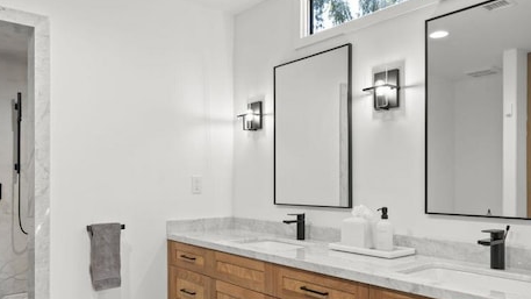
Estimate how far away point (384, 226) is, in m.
2.24
